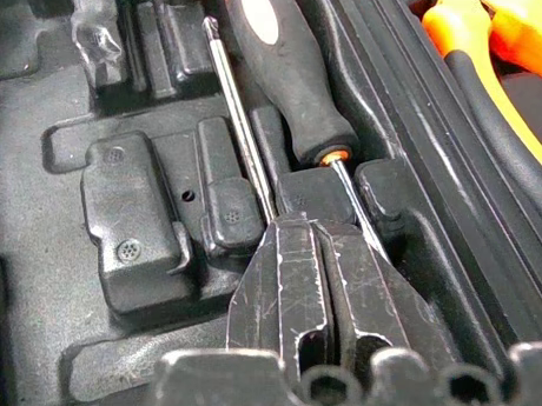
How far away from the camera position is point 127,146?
0.124 meters

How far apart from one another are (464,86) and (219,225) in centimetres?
7.7

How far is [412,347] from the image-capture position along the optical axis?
61 mm

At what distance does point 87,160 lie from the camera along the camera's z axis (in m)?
0.121

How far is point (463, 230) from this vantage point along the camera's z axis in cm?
10.5

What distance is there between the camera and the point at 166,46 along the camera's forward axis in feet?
0.494

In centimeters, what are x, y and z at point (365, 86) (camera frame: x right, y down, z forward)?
(2.6, -3.2, 13.0)

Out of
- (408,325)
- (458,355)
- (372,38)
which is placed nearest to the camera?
(408,325)

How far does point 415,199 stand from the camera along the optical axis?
0.373ft

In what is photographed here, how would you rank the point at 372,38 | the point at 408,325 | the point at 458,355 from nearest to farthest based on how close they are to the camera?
the point at 408,325
the point at 458,355
the point at 372,38

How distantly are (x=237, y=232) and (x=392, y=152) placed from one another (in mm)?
45

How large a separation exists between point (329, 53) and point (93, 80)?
0.234 feet

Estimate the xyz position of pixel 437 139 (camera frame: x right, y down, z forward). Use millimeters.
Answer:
(42, -16, 118)

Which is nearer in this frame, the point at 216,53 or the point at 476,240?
the point at 476,240

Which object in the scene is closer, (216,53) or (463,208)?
(463,208)

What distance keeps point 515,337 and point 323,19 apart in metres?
0.103

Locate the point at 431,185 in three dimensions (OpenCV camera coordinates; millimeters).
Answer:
(39, -4, 113)

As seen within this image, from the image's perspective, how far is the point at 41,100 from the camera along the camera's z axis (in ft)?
0.492

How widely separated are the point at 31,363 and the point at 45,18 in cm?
11.7

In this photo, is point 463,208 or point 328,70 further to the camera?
point 328,70

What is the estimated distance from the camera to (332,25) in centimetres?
14.1

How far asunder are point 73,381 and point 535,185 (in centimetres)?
12.0

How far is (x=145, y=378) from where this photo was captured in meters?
0.108
